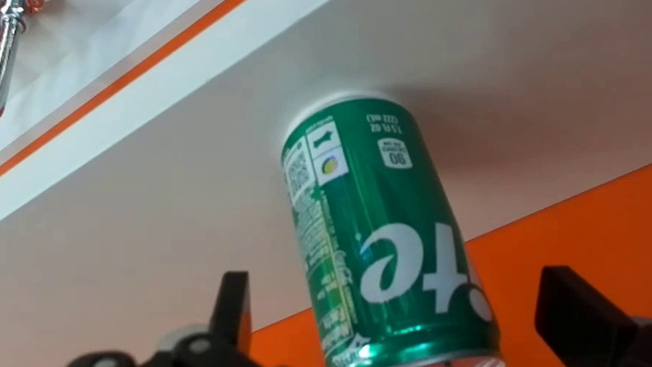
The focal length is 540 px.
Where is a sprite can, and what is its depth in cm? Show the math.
Location: (387, 213)
Endpoints: (305, 270), (461, 233)
Apparent size = sqrt((461 - 305)**2 + (270 - 233)**2) = 160 px
Physical size ~ 5.2 cm
Depth = focal length * physical size / apparent size = 540 * 5.2 / 160 = 17.6 cm
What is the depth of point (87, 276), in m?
0.281
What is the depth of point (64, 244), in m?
0.254
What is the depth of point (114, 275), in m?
0.285
